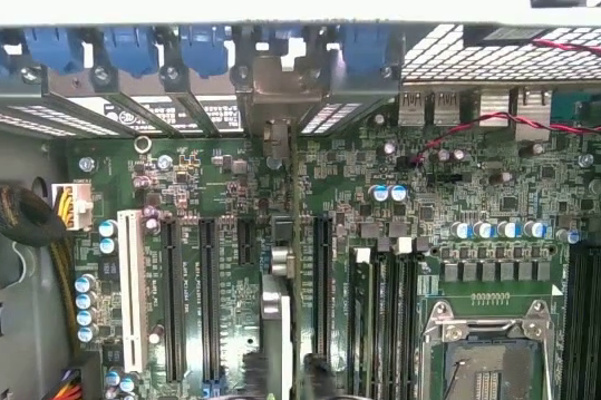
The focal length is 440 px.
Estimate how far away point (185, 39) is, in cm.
11.0
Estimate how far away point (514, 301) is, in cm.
24.3
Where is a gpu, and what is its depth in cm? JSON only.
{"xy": [277, 329], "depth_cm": 17.1}
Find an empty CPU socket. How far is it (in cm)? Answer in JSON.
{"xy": [488, 380], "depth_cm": 24.6}
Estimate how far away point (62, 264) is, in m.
0.232
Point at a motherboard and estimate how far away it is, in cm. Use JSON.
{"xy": [220, 185], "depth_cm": 23.5}
